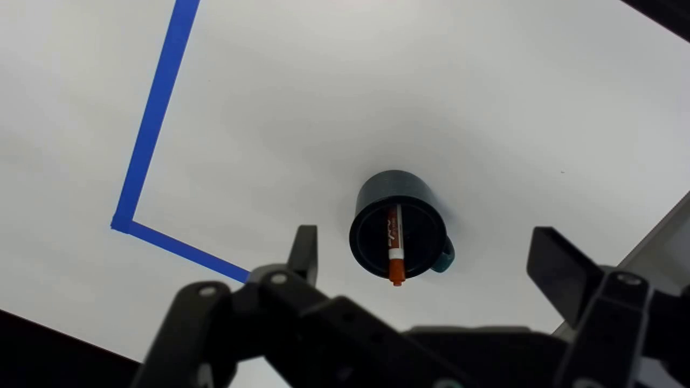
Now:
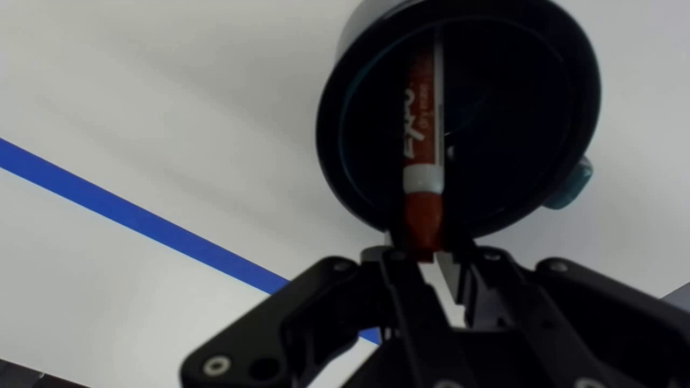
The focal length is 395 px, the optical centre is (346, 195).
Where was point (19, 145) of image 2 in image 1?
[234, 264]
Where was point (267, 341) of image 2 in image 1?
on the gripper
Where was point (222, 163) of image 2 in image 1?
[322, 262]
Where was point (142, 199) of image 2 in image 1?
hidden
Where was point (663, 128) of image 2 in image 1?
[527, 221]
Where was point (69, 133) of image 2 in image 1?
[256, 257]
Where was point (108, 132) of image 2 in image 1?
[273, 254]
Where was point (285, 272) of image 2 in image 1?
hidden
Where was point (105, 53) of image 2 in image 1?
[274, 223]
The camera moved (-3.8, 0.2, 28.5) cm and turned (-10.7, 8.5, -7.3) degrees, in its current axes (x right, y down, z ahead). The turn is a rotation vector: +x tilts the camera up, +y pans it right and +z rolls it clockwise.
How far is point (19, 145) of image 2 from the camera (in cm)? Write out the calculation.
Match in image 1: (234, 264)
Lens distortion: small
With the camera's turn undone = (234, 264) rotated by (10.7, -8.5, 7.3) degrees = (166, 172)
Parallax in x = 166 - 19 = 147 px
Pixels from centre = 166 - 346 = -180 px
Depth = (focal length * move right - pixels from centre * move ahead) / parallax = (395 * (-3.8) - (-180) * 28.5) / 147 = (-1501 - (-5130)) / 147 = 3629 / 147 = 24.7 cm
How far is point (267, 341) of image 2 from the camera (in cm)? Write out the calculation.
Match in image 1: it moves with the camera, so can't triangulate
Depth ~ 8.9 cm
